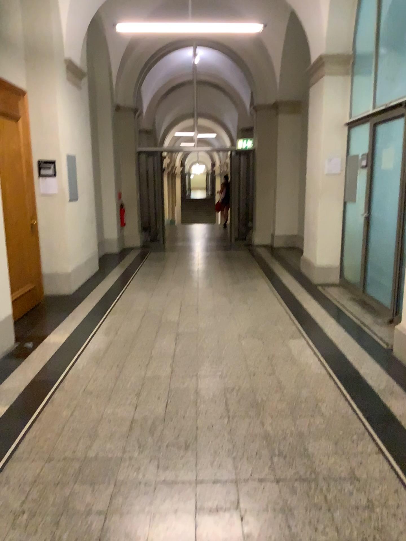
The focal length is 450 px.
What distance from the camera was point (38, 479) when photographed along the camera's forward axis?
225cm

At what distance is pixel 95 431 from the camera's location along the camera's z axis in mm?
2686

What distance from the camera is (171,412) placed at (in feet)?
9.49

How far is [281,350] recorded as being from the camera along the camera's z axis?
12.9ft

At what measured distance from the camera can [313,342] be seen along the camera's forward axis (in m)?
4.10

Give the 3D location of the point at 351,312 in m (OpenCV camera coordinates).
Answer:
(1.65, 0.53, 4.99)

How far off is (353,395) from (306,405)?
0.37 meters

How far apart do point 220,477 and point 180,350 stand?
5.71 feet

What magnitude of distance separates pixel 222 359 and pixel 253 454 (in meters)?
1.33

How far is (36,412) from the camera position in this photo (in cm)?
291

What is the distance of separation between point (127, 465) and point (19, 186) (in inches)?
136

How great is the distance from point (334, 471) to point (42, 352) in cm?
261

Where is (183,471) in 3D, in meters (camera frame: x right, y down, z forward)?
(-0.09, 1.06, 2.31)

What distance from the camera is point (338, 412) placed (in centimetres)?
288

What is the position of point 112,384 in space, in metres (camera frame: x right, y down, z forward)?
(-0.66, 0.88, 3.29)

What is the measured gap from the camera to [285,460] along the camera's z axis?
2385 millimetres

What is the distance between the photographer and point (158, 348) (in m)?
3.99
